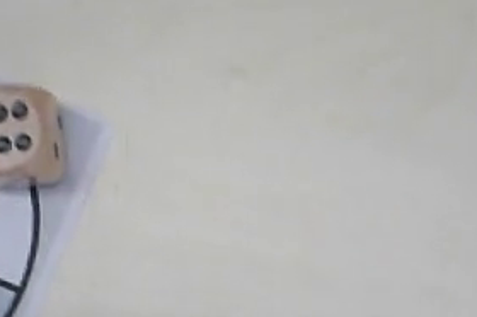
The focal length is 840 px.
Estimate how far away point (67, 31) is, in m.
0.295
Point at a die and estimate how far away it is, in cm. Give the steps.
Location: (9, 123)
Opposite edges: (11, 86), (11, 184)
Span in pixels = 184 − 86 = 98 px
Physical span ≈ 3.1 cm
Depth = focal length × physical span ÷ span in pixels = 840 × 3.1 ÷ 98 = 26.6 cm
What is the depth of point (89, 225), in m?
0.292
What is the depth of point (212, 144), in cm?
29.2
